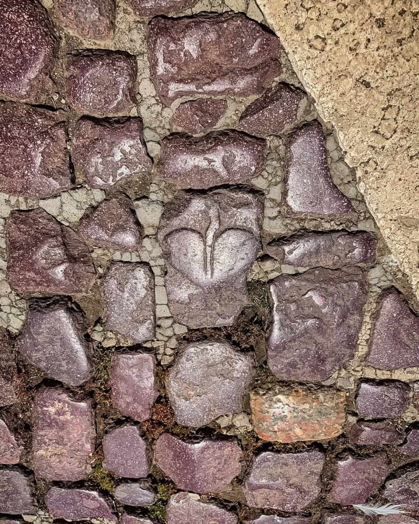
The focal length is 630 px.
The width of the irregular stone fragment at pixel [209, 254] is 134 mm.
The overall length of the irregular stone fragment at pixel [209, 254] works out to 197 mm.
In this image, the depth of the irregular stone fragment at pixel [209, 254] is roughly 881 mm.
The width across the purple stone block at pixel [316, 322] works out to 139 mm.
